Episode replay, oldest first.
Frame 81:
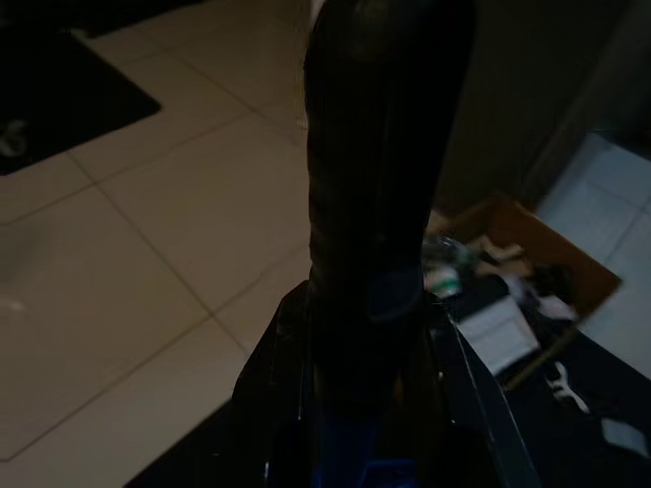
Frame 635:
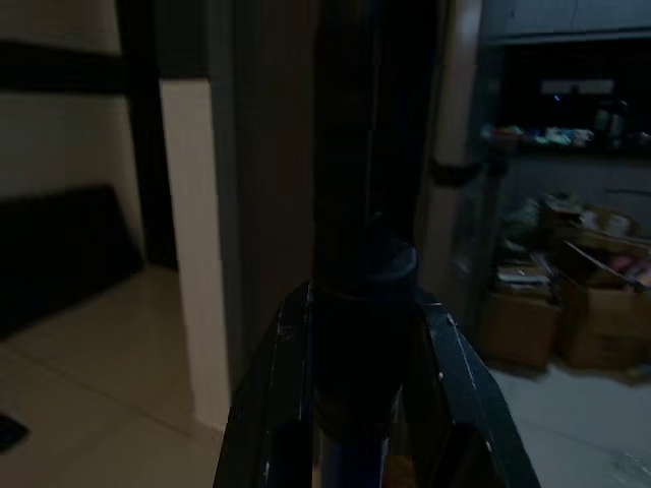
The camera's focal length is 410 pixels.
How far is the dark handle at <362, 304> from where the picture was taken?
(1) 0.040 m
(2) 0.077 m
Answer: 2
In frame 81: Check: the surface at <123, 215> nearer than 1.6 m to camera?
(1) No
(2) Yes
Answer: 2
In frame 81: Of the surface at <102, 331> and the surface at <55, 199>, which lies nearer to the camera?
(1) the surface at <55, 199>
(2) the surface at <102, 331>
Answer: 2
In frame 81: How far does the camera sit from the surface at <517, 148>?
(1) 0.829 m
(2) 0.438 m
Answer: 1
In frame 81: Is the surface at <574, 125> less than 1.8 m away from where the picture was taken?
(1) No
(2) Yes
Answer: 2
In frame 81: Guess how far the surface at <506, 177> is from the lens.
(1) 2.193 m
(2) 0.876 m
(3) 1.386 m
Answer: 2
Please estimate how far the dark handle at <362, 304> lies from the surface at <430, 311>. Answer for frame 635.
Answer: 0.017 m
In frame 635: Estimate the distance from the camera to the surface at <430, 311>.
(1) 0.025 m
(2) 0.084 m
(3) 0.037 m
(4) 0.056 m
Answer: 2
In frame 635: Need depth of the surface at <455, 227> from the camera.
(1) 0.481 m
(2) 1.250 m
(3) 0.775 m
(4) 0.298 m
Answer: 3
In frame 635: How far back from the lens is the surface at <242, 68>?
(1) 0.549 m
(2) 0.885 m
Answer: 2
